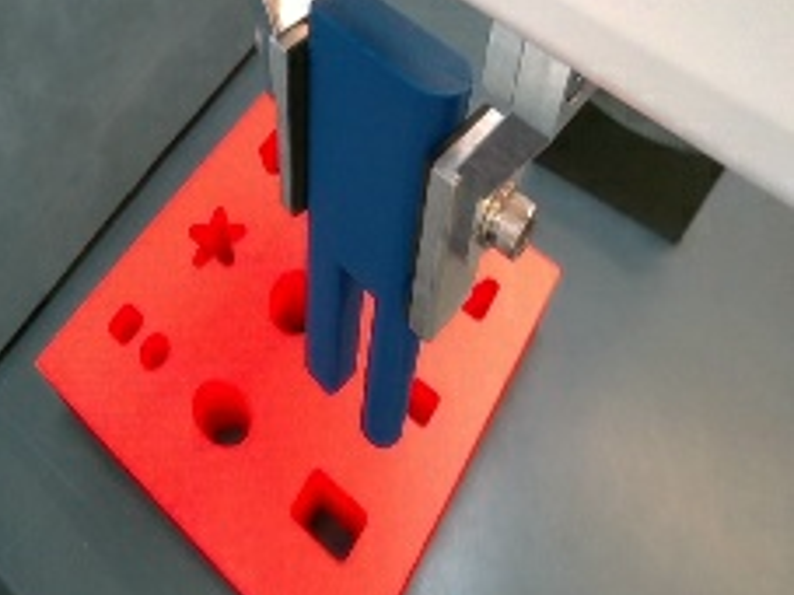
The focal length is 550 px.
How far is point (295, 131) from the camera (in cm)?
13.7
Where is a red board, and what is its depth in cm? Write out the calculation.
Position in the image: (187, 362)
Endpoints: (99, 288), (453, 485)
Apparent size = sqrt((453 - 99)^2 + (485 - 288)^2) = 405 px
Real size ≈ 23.2 cm
Depth = focal length * real size / apparent size = 550 * 23.2 / 405 = 31.5 cm
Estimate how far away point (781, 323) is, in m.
0.380
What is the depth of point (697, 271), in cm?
39.8
